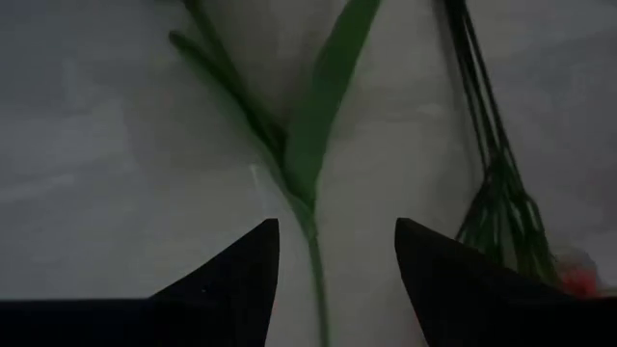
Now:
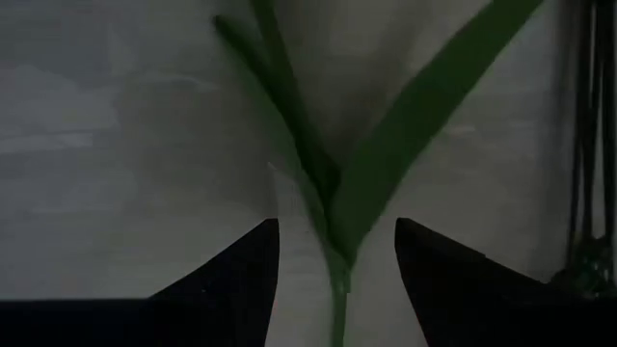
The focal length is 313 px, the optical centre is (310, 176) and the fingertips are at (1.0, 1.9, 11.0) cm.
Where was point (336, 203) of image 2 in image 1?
[288, 158]
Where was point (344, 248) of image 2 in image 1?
[303, 195]
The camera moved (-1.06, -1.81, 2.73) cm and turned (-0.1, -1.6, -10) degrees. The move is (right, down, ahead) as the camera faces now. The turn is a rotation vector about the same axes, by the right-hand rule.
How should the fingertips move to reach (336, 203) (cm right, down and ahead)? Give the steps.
Match in image 1: (288, 158)
Lens distortion: small
Without the rotation = (288, 158) rotated by (0.1, 1.6, 10) degrees = (300, 155)
Disparity in y = 155 - 203 = -48 px
Pixels from centre = 155 - 176 = -21 px
Depth = (focal length * move down - pixels from centre * move ahead) / disparity = (313 * (-1.81) - (-21) * 2.73) / (-48) = (-566.53 - (-57.33)) / (-48) = -509.2 / (-48) = 10.6 cm
Right of the camera = (x - centre x) * depth / focal length = (336 - 310) * 10.6 / 313 = 0.9 cm
Down from the camera = (y - centre y) * depth / focal length = (203 - 176) * 10.6 / 313 = 0.9 cm
From the fingertips = (right, down, depth) - fingertips = (0.9, 0.9, 10.6) - (1.0, 1.9, 11.0) = (-0.1, -1.0, -0.4) cm
Between the fingers? maybe
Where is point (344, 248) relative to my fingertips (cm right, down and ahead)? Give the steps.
Match in image 1: (303, 195)
Lens distortion: small
Without the rotation = (303, 195) rotated by (0.1, 1.6, 10) degrees = (309, 194)
Disparity in y = 194 - 248 = -54 px
Pixels from centre = 194 - 176 = 18 px
Depth = (focal length * move down - pixels from centre * move ahead) / disparity = (313 * (-1.81) - 18 * 2.73) / (-54) = (-566.53 - 49.14) / (-54) = -615.67 / (-54) = 11.4 cm
Right of the camera = (x - centre x) * depth / focal length = (344 - 310) * 11.4 / 313 = 1.2 cm
Down from the camera = (y - centre y) * depth / focal length = (248 - 176) * 11.4 / 313 = 2.6 cm
From the fingertips = (right, down, depth) - fingertips = (1.2, 2.6, 11.4) - (1.0, 1.9, 11.0) = (0.2, 0.7, 0.4) cm
Between the fingers? yes
